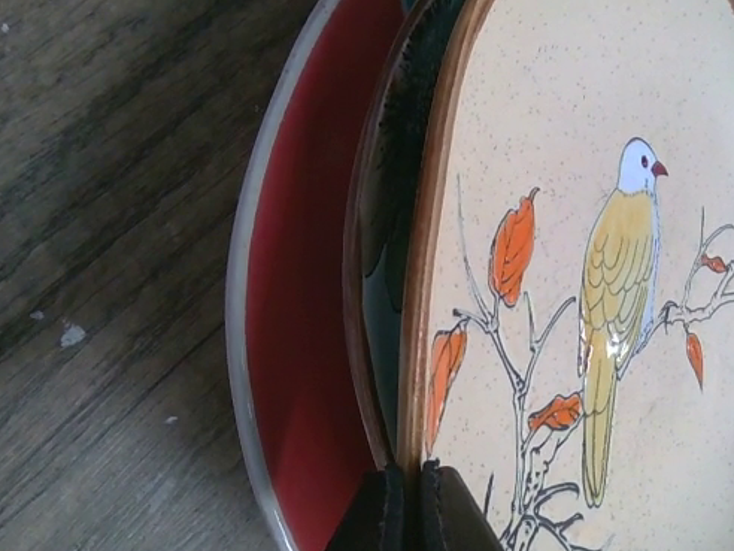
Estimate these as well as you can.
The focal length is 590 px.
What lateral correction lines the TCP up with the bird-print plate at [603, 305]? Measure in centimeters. 5.6 centimeters to the right
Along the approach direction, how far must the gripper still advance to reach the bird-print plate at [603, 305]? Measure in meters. around 0.081 meters
